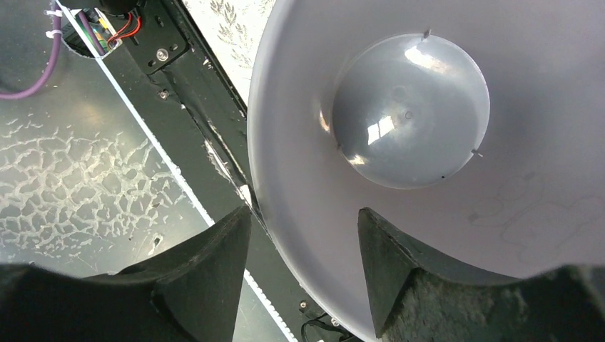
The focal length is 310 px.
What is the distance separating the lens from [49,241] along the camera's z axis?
0.461m

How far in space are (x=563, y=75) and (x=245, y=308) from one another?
1.531ft

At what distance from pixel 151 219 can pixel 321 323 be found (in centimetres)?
29.1

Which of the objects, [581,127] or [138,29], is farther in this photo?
[138,29]

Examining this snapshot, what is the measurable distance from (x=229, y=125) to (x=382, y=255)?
34.8cm

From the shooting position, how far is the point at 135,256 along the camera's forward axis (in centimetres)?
45.6

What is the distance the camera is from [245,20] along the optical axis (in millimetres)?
383

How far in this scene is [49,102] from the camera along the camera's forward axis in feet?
1.368

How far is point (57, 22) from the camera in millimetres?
394

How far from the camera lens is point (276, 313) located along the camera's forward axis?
0.463 meters

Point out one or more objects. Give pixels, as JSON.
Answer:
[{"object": "round light-grey bucket", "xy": [410, 107]}]

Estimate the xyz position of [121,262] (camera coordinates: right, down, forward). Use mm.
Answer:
(-277, 133, 460)

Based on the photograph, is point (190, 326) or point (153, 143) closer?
point (190, 326)

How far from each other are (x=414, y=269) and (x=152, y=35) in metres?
0.432

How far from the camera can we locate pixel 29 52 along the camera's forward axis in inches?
15.93

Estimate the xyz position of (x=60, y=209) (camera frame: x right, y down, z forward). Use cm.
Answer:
(-36.0, 5.2, 44.9)

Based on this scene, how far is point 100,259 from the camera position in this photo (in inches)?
18.18
